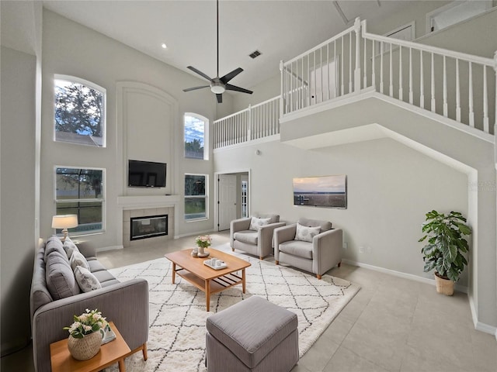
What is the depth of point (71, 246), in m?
2.588
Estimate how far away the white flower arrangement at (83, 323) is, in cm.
138.4
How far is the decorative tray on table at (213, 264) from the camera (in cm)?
304.7
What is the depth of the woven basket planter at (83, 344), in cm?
134.0
